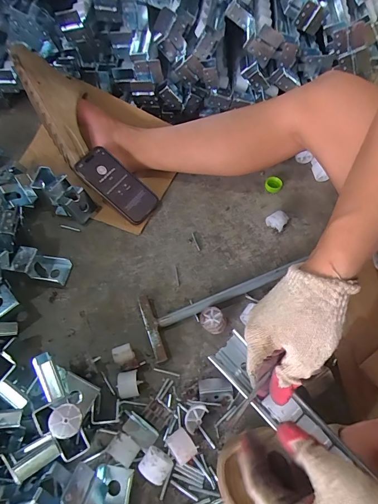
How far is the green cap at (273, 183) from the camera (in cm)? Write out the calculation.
Opposite edges: (264, 185), (283, 185)
Actual span ≈ 3.6 cm
Span in the image = 283 − 264 = 19 px
Focal length ≈ 330 px
Distance = focal length × actual span / span in the image = 330 × 3.6 / 19 = 62.5 cm
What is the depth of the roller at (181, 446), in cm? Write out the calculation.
Opposite edges: (172, 433), (190, 460)
Actual span ≈ 3.9 cm
Span in the image = √((190 − 172)² + (460 − 433)²) = 32 px
Distance = focal length × actual span / span in the image = 330 × 3.9 / 32 = 40.2 cm
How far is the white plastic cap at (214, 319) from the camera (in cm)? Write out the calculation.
Opposite edges: (213, 306), (213, 334)
Actual span ≈ 4.2 cm
Span in the image = 334 − 306 = 28 px
Distance = focal length × actual span / span in the image = 330 × 4.2 / 28 = 49.5 cm
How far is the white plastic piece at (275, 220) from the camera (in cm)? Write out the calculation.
Opposite edges: (283, 211), (271, 228)
Actual span ≈ 3.7 cm
Span in the image = √((283 − 271)² + (228 − 211)²) = 21 px
Distance = focal length × actual span / span in the image = 330 × 3.7 / 21 = 58.1 cm
